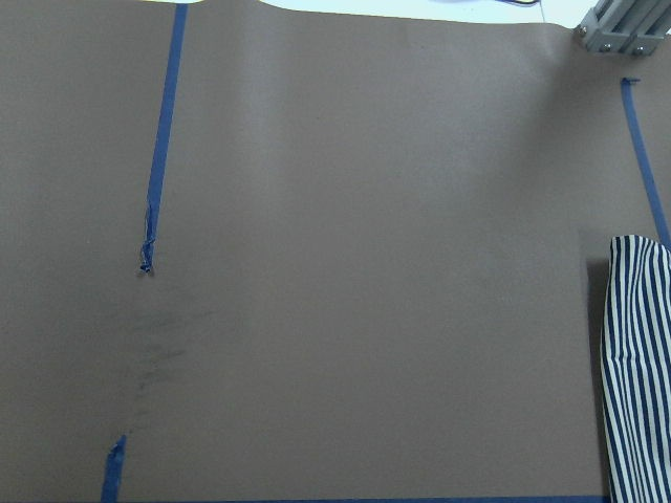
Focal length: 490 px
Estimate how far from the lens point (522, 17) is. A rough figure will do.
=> approx. 61 centimetres
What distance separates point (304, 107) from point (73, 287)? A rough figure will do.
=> approx. 22 centimetres
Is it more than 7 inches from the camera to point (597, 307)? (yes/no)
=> yes
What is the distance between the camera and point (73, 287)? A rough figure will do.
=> approx. 33 centimetres
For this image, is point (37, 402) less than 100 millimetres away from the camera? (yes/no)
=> no
